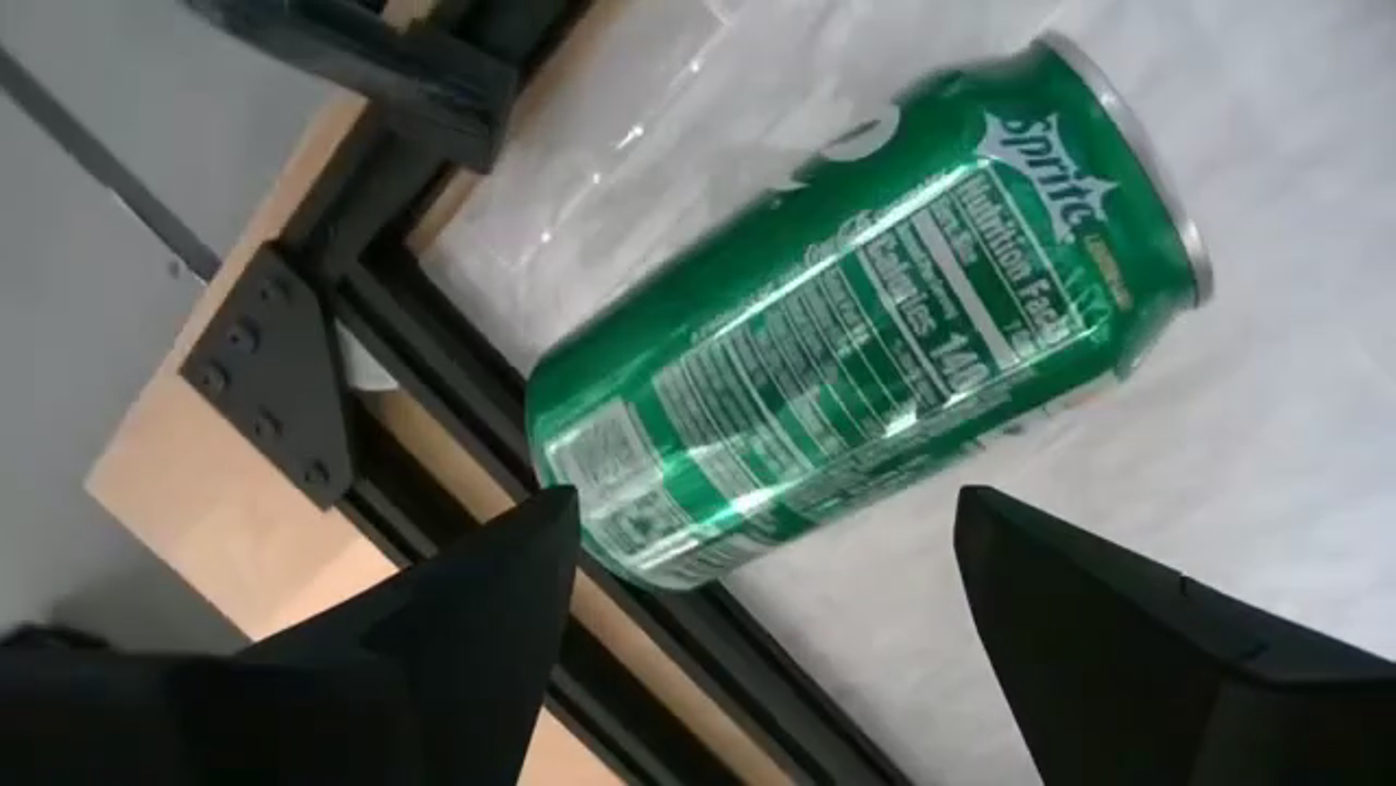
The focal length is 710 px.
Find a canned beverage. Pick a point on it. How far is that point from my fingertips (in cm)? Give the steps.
Where the fingertips would meet: pixel (769, 523), depth ≈ 11.0 cm
Canned beverage: pixel (956, 280), depth ≈ 11.2 cm
Forward = object depth − fingertip depth = 11.2 − 11.0 = 0.2 cm
Right of the fingertips ≈ 3.0 cm
Down from the fingertips ≈ -3.8 cm
Straight-line distance = √(forward² + right² + down²) = √(0.2² + 3.0² + (-3.8)²) = 4.8 cm
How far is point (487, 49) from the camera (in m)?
0.16
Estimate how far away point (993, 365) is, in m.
0.12
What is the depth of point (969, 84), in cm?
11.3
